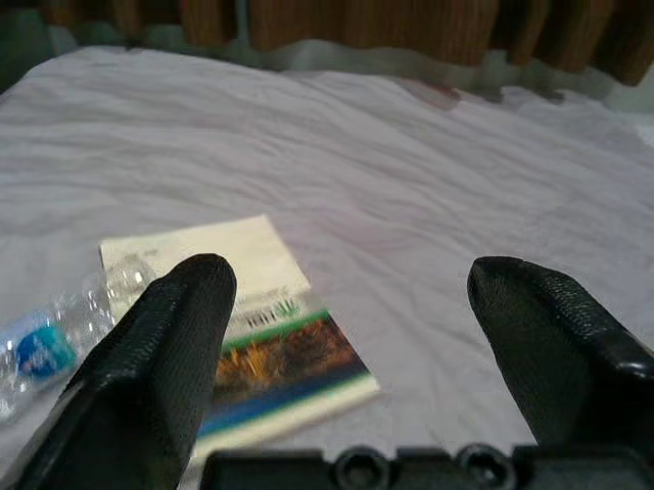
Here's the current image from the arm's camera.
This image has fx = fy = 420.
Q: Is it the case that the booklet near 268,359 lies farther from the camera than pixel 132,28?
A: Nope.
Q: What's the depth to pixel 387,441, in inches?
A: 12.6
Q: How far off is pixel 97,75 from whoever took this picture, in inches?
A: 31.8
